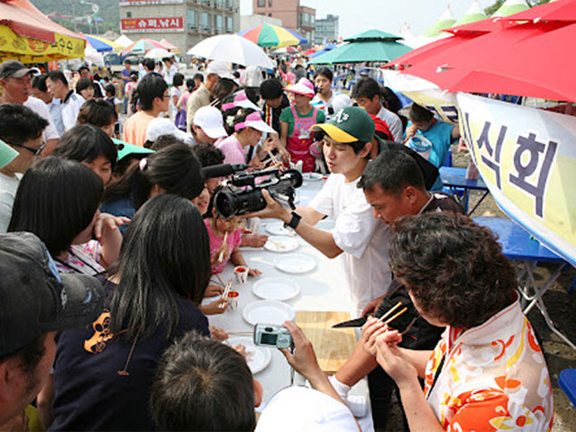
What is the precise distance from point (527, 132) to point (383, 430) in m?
1.97

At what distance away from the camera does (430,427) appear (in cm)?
137

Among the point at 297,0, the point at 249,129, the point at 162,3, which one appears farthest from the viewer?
the point at 297,0

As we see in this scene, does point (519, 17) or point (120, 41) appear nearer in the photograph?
point (519, 17)

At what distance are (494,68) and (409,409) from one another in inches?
47.7

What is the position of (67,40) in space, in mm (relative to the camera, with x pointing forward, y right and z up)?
(4478, -2554, 2037)

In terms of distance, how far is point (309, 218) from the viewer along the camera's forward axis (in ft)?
9.28

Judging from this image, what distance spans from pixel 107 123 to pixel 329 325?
2847 mm

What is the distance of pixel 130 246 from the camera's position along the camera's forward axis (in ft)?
4.72

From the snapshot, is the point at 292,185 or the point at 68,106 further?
the point at 68,106

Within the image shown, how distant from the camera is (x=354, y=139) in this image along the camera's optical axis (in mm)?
2456

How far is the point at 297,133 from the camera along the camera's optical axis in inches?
206

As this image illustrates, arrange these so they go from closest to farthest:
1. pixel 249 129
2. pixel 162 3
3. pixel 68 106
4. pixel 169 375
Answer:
pixel 169 375, pixel 249 129, pixel 68 106, pixel 162 3

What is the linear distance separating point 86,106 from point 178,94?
687 cm

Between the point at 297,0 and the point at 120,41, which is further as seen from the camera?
the point at 297,0

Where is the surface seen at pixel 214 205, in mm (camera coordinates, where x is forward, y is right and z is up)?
(2342, -442, 62)

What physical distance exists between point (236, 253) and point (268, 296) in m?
0.50

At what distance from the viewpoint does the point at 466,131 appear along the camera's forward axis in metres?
1.71

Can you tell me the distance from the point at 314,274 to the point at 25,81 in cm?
381

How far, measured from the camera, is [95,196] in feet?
5.89

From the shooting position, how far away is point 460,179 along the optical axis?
561 centimetres

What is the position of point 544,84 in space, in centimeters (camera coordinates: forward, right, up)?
(109, 68, 35)

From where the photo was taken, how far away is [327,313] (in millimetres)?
2242
